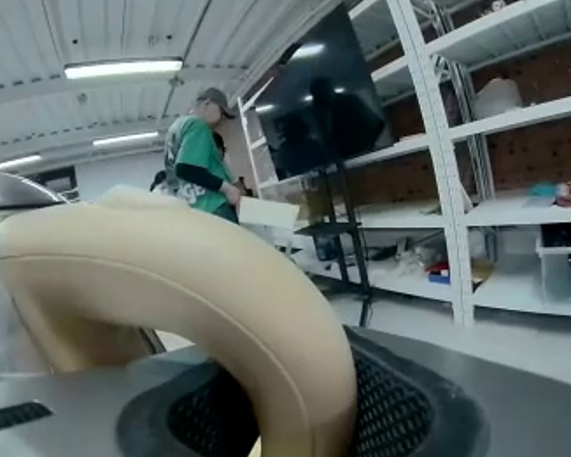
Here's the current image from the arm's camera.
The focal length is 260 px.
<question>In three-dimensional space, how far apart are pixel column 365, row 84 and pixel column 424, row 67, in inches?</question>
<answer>about 13.2 inches</answer>
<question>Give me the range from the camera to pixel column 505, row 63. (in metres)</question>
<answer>about 1.075 metres</answer>
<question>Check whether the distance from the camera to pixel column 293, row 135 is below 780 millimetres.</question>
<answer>nope</answer>
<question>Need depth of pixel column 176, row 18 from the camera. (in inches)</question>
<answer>about 84.2 inches</answer>
